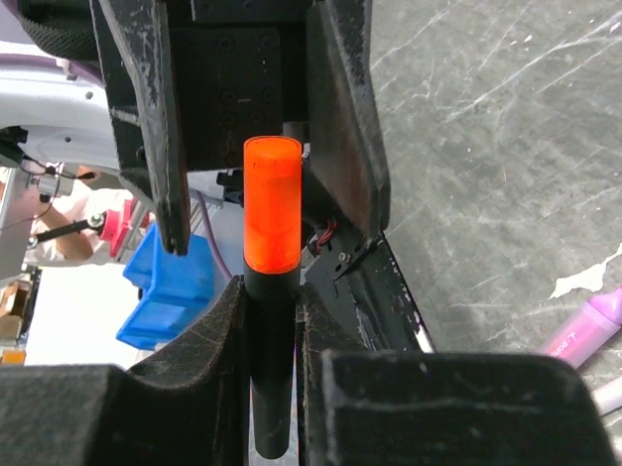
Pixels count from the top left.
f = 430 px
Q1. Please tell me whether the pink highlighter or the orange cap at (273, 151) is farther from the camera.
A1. pink highlighter

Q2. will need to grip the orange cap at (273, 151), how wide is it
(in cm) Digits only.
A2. 1.5

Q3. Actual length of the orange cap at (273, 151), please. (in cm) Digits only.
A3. 3.7

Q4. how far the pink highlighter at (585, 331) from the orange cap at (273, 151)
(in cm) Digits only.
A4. 25.2

